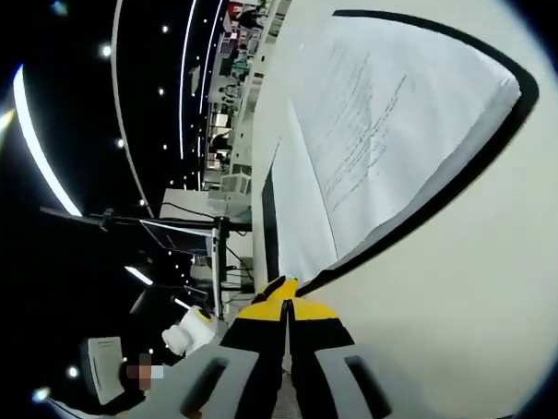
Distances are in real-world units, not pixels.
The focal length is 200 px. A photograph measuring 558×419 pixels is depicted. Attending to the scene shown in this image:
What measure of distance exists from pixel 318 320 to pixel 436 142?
0.108m

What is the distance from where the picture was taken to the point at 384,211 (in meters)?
0.113

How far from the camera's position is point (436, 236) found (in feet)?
0.276

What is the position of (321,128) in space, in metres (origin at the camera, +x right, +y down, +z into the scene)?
(0.049, -0.094, 0.209)

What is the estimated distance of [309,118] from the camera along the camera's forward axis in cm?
24.2

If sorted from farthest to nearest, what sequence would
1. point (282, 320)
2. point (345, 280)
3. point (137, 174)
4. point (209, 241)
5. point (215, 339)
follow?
1. point (137, 174)
2. point (209, 241)
3. point (215, 339)
4. point (345, 280)
5. point (282, 320)

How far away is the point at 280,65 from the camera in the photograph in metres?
0.510

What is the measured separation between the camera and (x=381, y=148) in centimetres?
11.7

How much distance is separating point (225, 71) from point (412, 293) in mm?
6202

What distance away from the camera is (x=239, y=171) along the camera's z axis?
10.834ft

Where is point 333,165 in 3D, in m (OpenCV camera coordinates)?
(0.053, -0.043, 0.182)

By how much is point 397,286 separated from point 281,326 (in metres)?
0.086

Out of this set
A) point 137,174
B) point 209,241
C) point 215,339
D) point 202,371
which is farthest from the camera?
point 137,174

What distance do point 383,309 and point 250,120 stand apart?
285.1cm

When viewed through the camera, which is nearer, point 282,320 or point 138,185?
point 282,320

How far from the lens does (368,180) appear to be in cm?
13.1

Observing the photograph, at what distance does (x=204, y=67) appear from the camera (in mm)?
4913

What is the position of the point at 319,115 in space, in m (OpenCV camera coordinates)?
(0.048, -0.114, 0.213)

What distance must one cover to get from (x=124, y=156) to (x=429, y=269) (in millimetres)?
3816

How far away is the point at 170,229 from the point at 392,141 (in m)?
0.597

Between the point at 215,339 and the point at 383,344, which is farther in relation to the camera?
the point at 215,339

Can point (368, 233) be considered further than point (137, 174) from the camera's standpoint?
No

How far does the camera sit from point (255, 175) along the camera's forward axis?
716 mm
